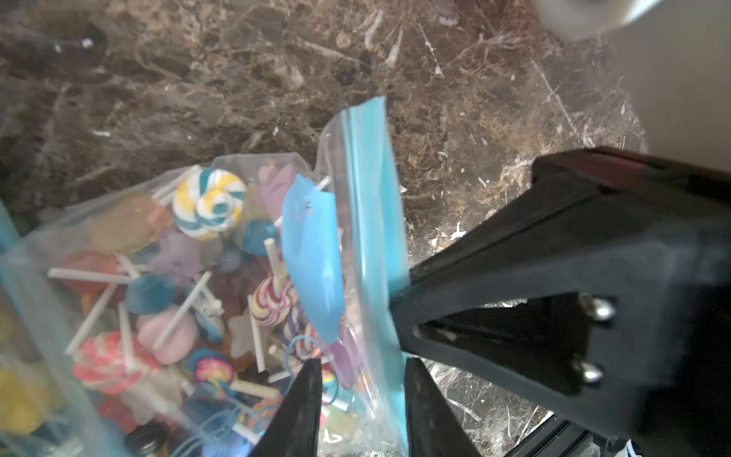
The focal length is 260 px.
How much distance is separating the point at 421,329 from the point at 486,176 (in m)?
0.141

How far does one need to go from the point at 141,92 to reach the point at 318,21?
90mm

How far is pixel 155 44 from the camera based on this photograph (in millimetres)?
109

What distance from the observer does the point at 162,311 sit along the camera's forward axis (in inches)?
3.49

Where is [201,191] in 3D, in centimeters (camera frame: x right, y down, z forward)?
(-5.9, -1.3, 9.4)

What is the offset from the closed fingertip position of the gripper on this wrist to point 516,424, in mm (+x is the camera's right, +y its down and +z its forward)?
(133, 108, 125)

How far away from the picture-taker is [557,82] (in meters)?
0.220

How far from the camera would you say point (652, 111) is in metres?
0.292

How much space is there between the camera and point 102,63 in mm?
102

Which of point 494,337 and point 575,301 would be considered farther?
point 494,337

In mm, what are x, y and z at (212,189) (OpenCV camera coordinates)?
(-56, -14, 95)

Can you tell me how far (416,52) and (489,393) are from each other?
24.1 cm

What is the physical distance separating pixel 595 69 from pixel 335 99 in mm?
268

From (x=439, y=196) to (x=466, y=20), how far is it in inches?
4.56

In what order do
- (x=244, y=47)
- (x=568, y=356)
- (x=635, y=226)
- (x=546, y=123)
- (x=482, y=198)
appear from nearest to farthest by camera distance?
1. (x=635, y=226)
2. (x=568, y=356)
3. (x=244, y=47)
4. (x=482, y=198)
5. (x=546, y=123)

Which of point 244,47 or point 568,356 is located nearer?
point 568,356

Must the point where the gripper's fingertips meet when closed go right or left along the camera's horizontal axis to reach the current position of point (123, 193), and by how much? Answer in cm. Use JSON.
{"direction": "left", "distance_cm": 9.9}

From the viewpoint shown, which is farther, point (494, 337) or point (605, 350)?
point (494, 337)

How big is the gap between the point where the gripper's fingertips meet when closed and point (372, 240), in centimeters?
4.8

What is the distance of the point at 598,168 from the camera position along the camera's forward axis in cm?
8.3

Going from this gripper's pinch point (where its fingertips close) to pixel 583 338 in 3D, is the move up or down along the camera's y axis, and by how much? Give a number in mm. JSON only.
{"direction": "up", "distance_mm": 22}

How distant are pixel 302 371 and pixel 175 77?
0.126 metres

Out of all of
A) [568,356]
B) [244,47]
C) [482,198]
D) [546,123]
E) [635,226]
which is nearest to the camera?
[635,226]

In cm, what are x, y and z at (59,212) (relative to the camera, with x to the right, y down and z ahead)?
(-11.7, -0.6, 9.9)

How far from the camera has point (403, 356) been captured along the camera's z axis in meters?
0.095

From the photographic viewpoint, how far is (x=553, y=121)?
0.220m

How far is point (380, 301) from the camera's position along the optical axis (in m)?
0.088
